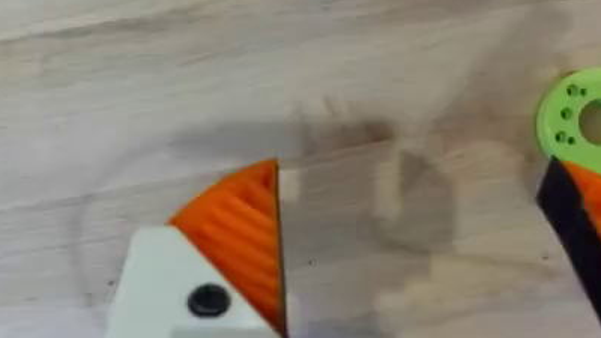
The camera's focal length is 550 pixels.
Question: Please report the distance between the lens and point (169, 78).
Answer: 452 mm

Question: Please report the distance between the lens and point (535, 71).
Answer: 465 mm

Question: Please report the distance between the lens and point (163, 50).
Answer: 454 mm

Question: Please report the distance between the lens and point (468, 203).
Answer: 453 mm

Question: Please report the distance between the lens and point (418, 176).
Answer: 455 mm

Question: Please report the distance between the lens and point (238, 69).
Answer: 456 mm

